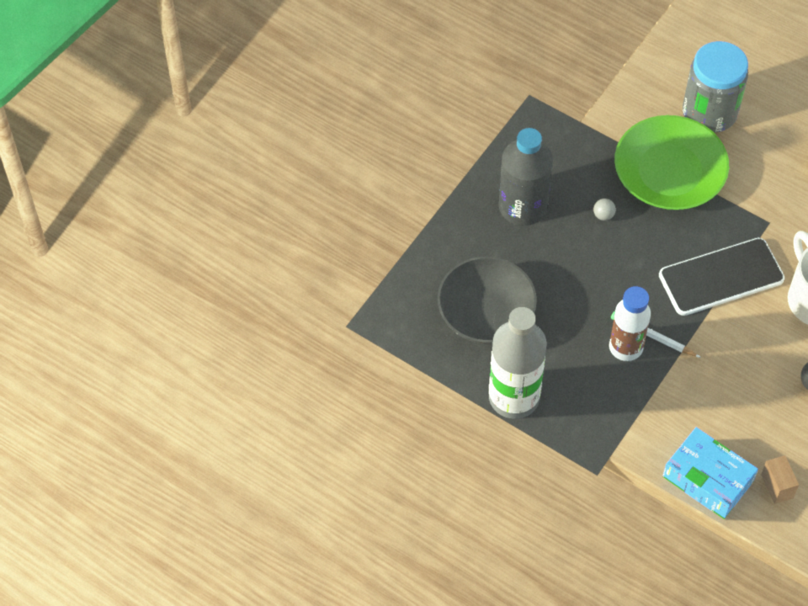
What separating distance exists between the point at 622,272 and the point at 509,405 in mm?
258

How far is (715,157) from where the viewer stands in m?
2.477

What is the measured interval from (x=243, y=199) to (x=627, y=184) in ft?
3.519

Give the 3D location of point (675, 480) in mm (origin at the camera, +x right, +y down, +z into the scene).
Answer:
(322, 210, 2245)

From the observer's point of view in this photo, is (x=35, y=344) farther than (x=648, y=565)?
Yes

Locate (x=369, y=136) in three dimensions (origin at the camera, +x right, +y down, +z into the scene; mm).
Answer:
(-62, -301, 3423)

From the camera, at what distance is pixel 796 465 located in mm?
2270

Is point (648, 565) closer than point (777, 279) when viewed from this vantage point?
No

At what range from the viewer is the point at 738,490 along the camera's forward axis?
7.262 feet

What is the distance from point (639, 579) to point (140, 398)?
875 millimetres

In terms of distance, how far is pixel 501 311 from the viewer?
2374 millimetres

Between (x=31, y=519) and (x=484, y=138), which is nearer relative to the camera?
(x=31, y=519)

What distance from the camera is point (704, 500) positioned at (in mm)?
2232

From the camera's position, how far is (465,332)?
2349 millimetres

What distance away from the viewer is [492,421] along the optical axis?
123.35 inches

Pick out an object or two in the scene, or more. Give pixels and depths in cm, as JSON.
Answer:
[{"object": "bottle", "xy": [630, 325], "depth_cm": 226.8}, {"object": "box", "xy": [709, 472], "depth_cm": 222.5}]

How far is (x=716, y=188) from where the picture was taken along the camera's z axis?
2445 millimetres

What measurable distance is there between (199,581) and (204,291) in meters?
0.532
